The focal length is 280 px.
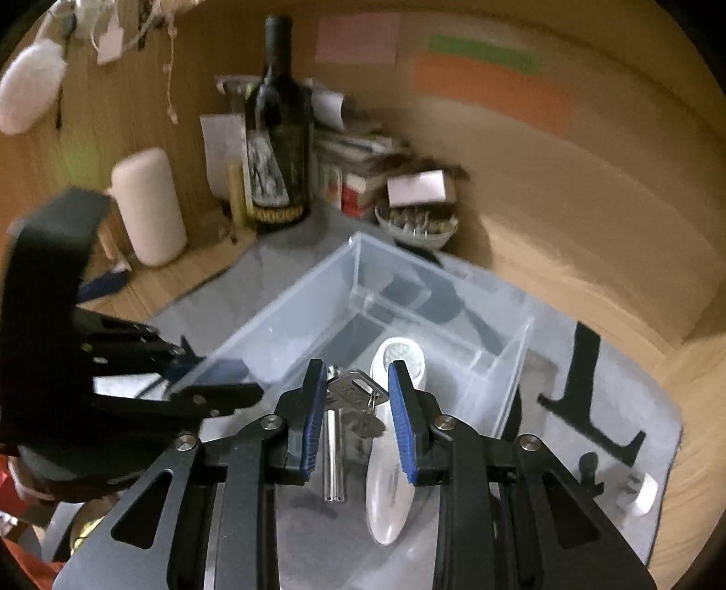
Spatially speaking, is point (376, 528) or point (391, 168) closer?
point (376, 528)

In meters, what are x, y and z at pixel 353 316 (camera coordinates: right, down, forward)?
(-0.009, 0.020, 0.272)

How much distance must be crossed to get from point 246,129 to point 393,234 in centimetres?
20.9

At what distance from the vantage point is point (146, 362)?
126mm

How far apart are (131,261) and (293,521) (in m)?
0.389

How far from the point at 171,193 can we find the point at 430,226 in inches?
12.90

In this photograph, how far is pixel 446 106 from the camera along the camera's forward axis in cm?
29.6

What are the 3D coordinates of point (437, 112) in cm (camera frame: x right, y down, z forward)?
(10.0, -24.0, 30.7)

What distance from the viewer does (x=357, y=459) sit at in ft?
0.574

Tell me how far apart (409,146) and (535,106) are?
0.616 feet

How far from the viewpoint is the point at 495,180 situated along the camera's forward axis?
317mm

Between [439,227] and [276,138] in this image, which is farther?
[439,227]

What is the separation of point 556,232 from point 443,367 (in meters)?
0.239

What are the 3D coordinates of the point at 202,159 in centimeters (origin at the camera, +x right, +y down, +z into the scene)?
(-25.1, -21.6, 35.7)

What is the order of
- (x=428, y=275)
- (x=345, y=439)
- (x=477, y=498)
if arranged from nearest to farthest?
(x=477, y=498)
(x=345, y=439)
(x=428, y=275)

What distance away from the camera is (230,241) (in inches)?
14.35

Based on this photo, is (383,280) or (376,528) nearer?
(376,528)

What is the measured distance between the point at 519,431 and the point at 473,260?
0.859 ft

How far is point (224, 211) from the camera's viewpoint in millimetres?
425

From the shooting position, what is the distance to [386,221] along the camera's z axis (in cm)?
33.6

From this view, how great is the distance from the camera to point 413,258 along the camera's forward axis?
222 millimetres

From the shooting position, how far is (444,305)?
0.748 ft

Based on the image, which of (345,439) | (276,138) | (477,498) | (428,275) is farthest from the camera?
(276,138)
